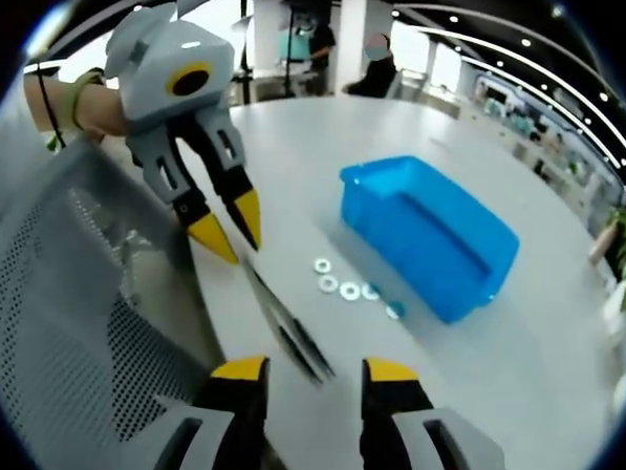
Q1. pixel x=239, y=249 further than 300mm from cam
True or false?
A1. false

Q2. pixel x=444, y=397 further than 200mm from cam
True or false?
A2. false

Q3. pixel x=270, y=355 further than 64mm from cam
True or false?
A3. true

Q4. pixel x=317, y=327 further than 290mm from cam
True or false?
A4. false

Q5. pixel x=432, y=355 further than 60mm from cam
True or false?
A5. true

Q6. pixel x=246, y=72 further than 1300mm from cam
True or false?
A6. false

